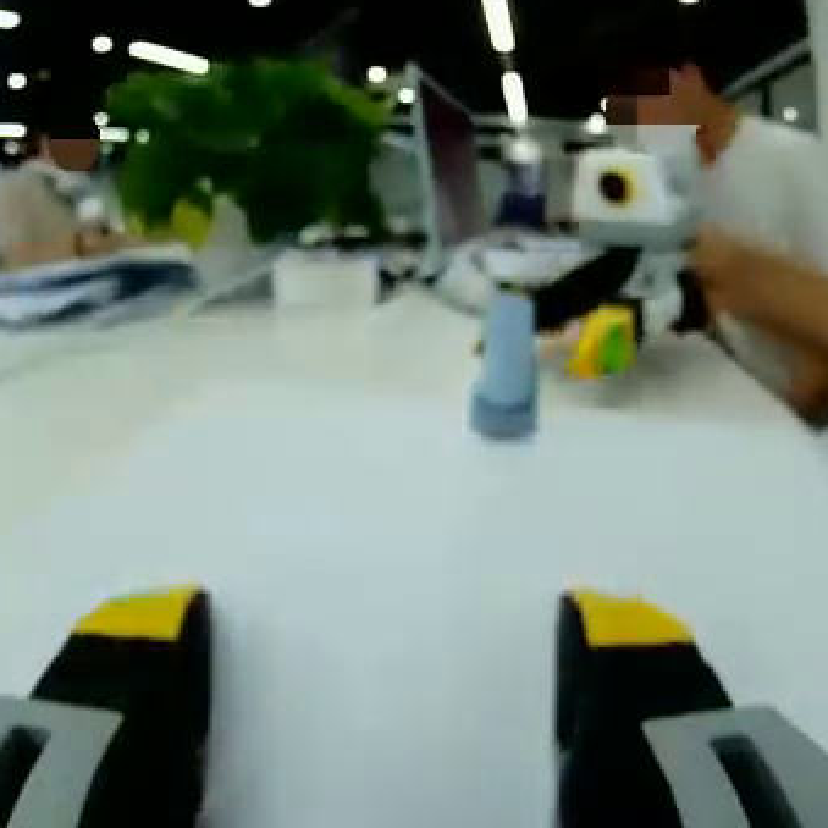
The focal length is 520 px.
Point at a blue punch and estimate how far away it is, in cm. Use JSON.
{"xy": [504, 406], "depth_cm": 21.6}
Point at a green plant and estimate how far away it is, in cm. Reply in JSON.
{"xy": [265, 133], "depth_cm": 42.8}
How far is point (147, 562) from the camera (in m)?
0.132
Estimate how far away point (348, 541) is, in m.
0.152
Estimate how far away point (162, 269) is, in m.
0.555
